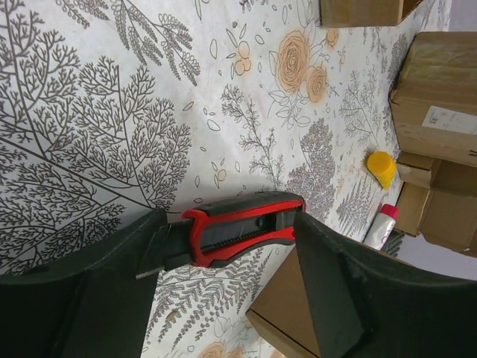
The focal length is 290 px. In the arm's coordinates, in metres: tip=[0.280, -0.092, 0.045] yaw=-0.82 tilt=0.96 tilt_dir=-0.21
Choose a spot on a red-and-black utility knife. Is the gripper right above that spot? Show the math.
Red-and-black utility knife: pixel (214, 233)
Spot straight below the gripper: (218, 211)
Error right in the image ≈ -0.003 m
Error up in the image ≈ -0.011 m
Image right, in the arm's axes = (cos(yaw), sin(yaw)) = (cos(-0.82), sin(-0.82)) = (0.682, -0.731)
Image up, in the arm's axes = (-sin(yaw), cos(yaw)) = (0.731, 0.682)
Move = error right × image right + error up × image up = -0.003 × (0.682, -0.731) + (-0.011) × (0.731, 0.682) = (-0.010, -0.005) m
Goal = tip + move = (0.280, -0.092) + (-0.010, -0.005) = (0.270, -0.097) m
Distance to move = √((-0.010)² + (-0.005)²) = 0.011 m
Lined up (within 0.02 m)? 0.011 < 0.02, so yes
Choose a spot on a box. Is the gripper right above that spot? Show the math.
Box: pixel (434, 95)
Spot straight below the gripper: (218, 211)
Error right in the image ≈ 0.313 m
Error up in the image ≈ 0.040 m
Image right, in the arm's axes = (cos(yaw), sin(yaw)) = (cos(-0.82), sin(-0.82)) = (0.682, -0.731)
Image up, in the arm's axes = (-sin(yaw), cos(yaw)) = (0.731, 0.682)
Move = error right × image right + error up × image up = 0.313 × (0.682, -0.731) + 0.040 × (0.731, 0.682) = (0.243, -0.202) m
Goal = tip + move = (0.280, -0.092) + (0.243, -0.202) = (0.523, -0.294) m
Distance to move = √(0.243² + (-0.202)²) = 0.316 m
Lined up (within 0.02 m)? 0.316 ≥ 0.02, so no
